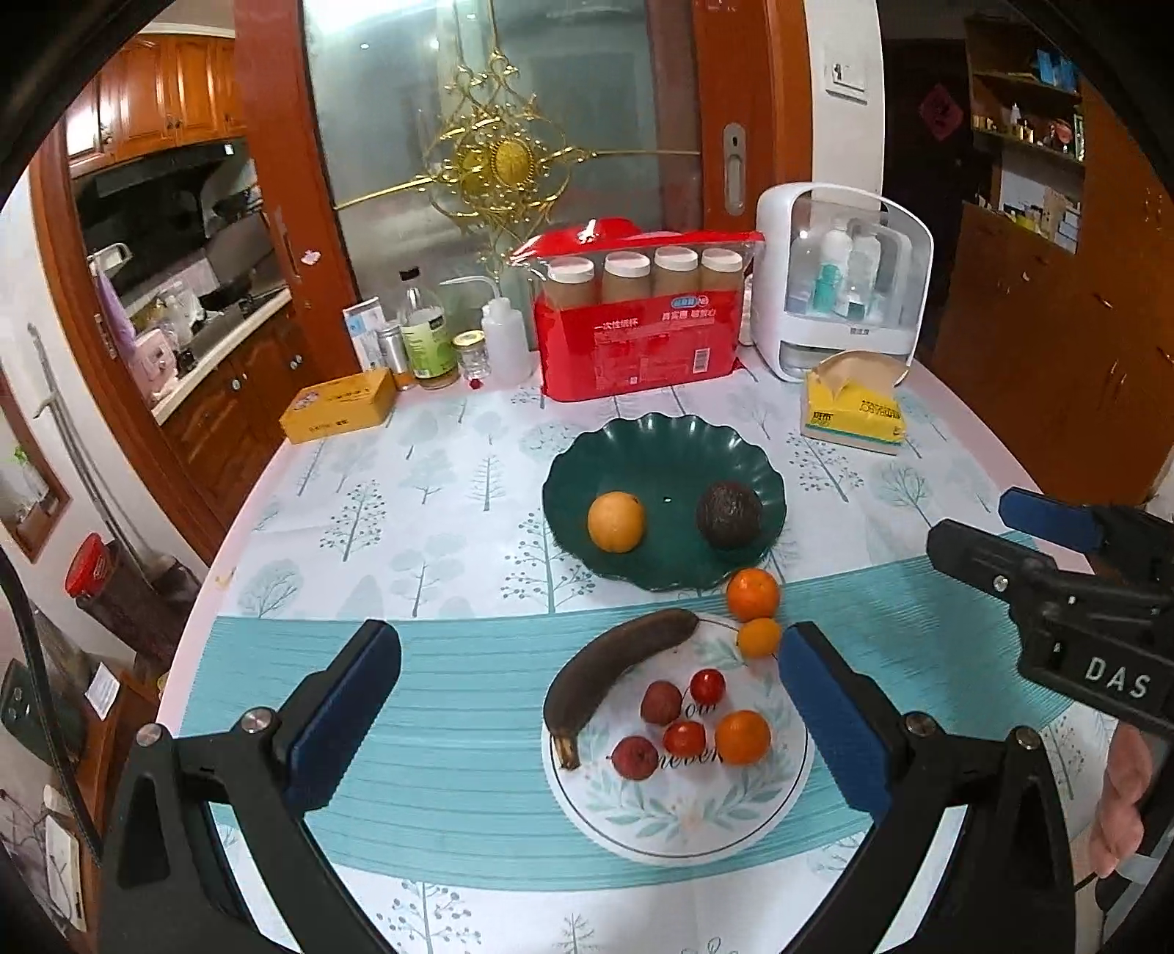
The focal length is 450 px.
**Question:** Suppose the right arm holds the dark green dish at 658,459 and the left arm holds the avocado, each across its width. Which arm has its fingers closer together, left arm or right arm?
(A) left arm (B) right arm
**Answer:** (A)

**Question:** If a label said the avocado is longer than the dark green dish at 658,459, would the label be inaccurate?
(A) yes (B) no
**Answer:** (A)

**Question:** If the photo were rotated 90 degrees clockwise, which would be further right: the wrinkled dark red fruit at 633,756 or the avocado?
(A) the avocado (B) the wrinkled dark red fruit
**Answer:** (A)

**Question:** Which border of the image, right or left, is farther from the tissue box at 356,402?
(A) right (B) left
**Answer:** (A)

